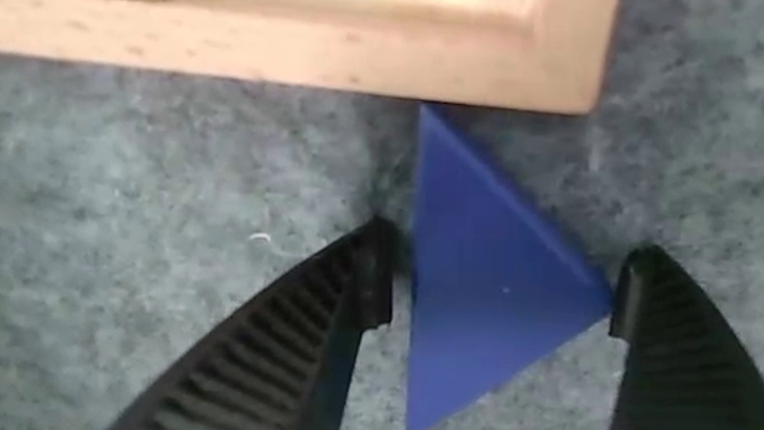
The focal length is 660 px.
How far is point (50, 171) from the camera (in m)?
0.118
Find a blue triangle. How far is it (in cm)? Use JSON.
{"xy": [505, 290], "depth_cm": 11.9}
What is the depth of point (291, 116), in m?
0.112
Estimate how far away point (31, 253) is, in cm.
12.5
